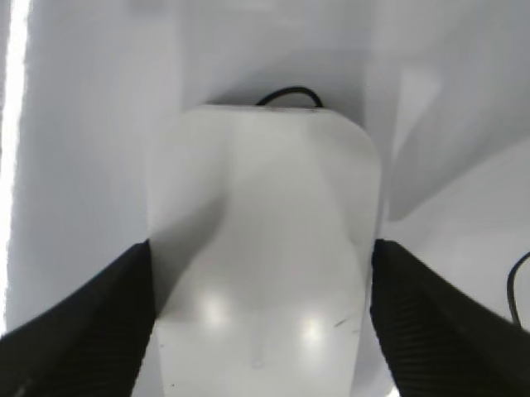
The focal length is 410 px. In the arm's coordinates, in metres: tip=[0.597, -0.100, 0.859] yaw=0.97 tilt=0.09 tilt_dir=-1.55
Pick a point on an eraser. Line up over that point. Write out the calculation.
Eraser: at (265, 247)
Going straight down, the gripper lands at: (263, 268)
Gap right in the picture ≈ 0.001 m
Gap up in the picture ≈ 0.013 m
Picture right, in the arm's axes = (cos(yaw), sin(yaw)) = (cos(0.97), sin(0.97)) = (0.565, 0.825)
Picture up, in the arm's axes = (-sin(yaw), cos(yaw)) = (-0.825, 0.565)
Move = gap right × picture right + gap up × picture up = 0.001 × (0.565, 0.825) + 0.013 × (-0.825, 0.565) = (-0.010, 0.008) m
New position = tip + move = (0.597, -0.100) + (-0.010, 0.008) = (0.587, -0.092) m
Length of the move = √((-0.010)² + 0.008²) = 0.013 m
Lined up already (within 0.02 m)? 0.013 < 0.02, so yes
